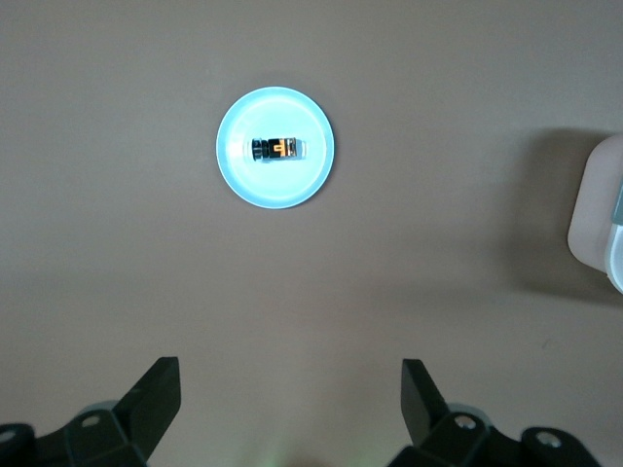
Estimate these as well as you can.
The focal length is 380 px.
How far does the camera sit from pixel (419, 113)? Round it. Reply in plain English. Measured from the camera, pixel (419, 113) is 57 centimetres away.
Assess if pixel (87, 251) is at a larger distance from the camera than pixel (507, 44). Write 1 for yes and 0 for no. 1
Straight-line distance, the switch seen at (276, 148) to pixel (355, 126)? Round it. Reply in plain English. The distance of the switch seen at (276, 148) from pixel (355, 126) is about 13 centimetres.
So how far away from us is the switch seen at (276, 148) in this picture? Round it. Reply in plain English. The switch seen at (276, 148) has a depth from the camera of 56 centimetres.
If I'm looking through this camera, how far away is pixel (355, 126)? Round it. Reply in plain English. The camera is separated from pixel (355, 126) by 58 centimetres.
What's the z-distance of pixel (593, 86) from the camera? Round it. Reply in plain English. The camera sees pixel (593, 86) at a depth of 54 centimetres.
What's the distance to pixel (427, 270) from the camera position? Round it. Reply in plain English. From where the picture was taken, pixel (427, 270) is about 60 centimetres away.
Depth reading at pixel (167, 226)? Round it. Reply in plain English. The depth of pixel (167, 226) is 63 centimetres.
